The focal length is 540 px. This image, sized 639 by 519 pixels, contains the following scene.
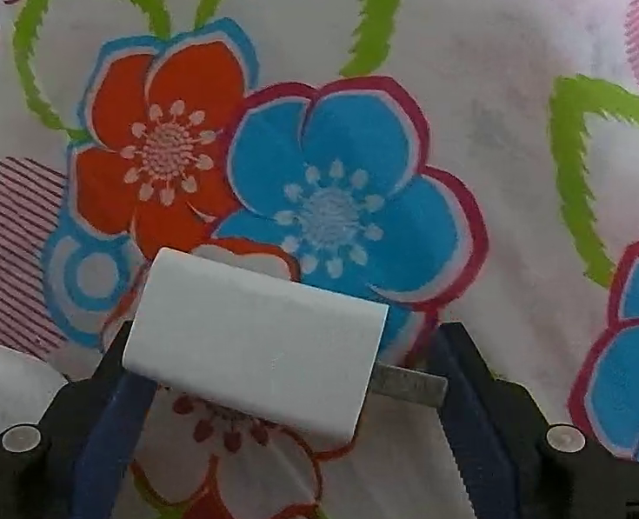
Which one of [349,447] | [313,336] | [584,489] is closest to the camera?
[584,489]

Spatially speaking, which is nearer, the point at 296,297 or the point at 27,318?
the point at 296,297

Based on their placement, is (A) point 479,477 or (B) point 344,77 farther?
(B) point 344,77

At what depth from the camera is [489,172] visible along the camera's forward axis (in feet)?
0.440

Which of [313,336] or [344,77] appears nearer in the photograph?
[313,336]

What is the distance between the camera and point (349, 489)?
0.407 ft

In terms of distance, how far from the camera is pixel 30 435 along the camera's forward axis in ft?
0.247

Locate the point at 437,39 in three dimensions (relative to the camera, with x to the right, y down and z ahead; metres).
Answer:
(0.034, -0.062, 0.141)

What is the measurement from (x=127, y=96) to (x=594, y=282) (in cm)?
14.1

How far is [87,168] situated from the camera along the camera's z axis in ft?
0.466

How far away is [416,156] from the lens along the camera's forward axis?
0.136 metres

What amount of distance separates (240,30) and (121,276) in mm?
79

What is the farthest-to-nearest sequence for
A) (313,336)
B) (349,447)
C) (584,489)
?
(349,447), (313,336), (584,489)

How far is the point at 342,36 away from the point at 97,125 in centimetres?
7.6

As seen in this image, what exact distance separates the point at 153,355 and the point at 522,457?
67 mm

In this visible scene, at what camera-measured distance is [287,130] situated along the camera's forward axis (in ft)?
0.459

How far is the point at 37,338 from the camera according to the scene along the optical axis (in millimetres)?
135

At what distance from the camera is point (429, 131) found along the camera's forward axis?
137 millimetres

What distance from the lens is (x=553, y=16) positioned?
0.140m

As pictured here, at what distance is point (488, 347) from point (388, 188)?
0.048 meters

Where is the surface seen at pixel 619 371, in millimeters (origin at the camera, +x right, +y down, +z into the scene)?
(79, 31, 123)

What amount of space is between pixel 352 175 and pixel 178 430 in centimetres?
7.9

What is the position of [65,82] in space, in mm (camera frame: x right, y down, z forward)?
(-80, -54, 147)
